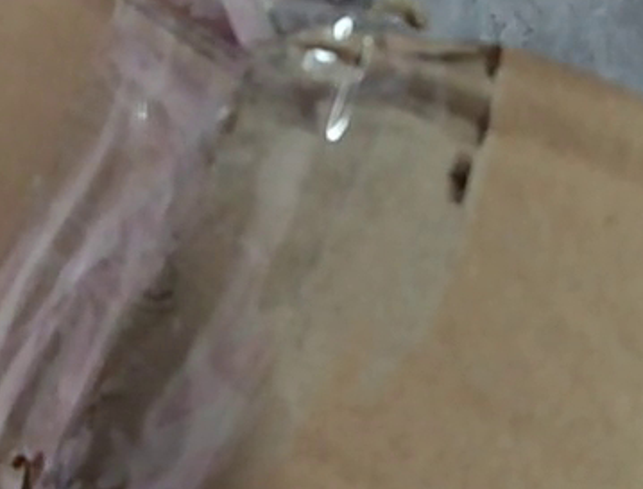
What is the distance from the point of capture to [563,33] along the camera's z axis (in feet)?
0.779

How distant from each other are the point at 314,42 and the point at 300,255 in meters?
0.024

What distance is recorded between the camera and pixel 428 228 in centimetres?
7.5

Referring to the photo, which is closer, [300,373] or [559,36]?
[300,373]

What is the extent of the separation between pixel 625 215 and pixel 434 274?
0.020m

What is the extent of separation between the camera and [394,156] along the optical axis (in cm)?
7.8

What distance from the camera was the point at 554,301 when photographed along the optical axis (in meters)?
0.069

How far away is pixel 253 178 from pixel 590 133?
0.037 meters

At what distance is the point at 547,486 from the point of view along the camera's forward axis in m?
0.066

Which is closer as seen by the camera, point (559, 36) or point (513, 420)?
point (513, 420)

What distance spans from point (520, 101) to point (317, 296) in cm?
2.9

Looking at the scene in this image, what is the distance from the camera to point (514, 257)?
7.1cm

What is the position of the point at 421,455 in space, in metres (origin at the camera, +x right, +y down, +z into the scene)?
(0.010, 0.021, 0.071)

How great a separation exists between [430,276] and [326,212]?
1.3 centimetres

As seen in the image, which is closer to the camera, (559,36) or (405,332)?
(405,332)

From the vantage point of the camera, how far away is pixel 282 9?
0.289 ft

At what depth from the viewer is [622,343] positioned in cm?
6.6

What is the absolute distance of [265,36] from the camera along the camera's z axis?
0.087 m

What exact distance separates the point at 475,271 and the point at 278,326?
2.1 centimetres

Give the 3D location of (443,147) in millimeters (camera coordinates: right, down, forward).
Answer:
(12, -10, 76)

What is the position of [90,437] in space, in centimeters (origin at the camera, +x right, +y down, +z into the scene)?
(-2.7, 2.4, 8.6)
